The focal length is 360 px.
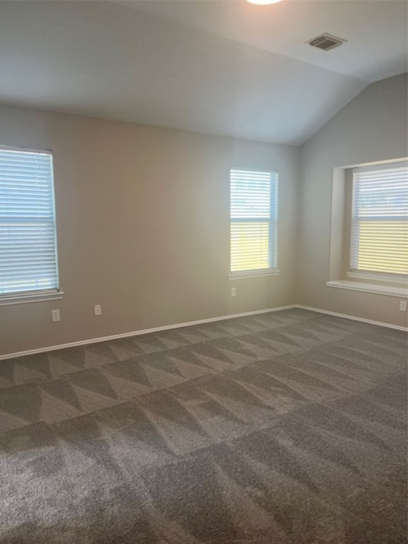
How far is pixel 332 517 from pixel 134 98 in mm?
3709

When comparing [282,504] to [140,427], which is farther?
[140,427]

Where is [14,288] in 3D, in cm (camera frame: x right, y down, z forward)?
(-188, 16, 355)

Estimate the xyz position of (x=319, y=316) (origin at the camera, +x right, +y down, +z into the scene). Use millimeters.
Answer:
(1642, 629, 5066)

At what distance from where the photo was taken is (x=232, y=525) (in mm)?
1543

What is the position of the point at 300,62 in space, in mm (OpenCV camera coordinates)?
(1000, -2168, 3697)

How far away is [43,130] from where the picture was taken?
3.53 metres

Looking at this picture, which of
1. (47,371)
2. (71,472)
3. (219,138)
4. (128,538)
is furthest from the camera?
(219,138)

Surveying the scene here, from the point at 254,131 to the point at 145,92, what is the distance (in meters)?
1.75

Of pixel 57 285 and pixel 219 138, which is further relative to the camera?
pixel 219 138

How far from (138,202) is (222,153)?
54.6 inches

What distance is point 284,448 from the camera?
2.09 meters

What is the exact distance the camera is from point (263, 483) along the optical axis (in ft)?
5.89

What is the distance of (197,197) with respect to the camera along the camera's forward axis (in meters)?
4.54

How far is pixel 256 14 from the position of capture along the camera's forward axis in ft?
9.04

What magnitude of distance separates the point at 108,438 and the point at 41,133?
2914 millimetres

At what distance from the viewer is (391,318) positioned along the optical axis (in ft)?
14.5

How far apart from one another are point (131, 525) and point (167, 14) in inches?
129

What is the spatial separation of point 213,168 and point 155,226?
1.14 m

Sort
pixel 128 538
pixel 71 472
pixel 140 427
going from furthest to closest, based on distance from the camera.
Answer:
pixel 140 427 > pixel 71 472 > pixel 128 538

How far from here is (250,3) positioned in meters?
2.59

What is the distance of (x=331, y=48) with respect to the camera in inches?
133

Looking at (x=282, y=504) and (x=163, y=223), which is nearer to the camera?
(x=282, y=504)
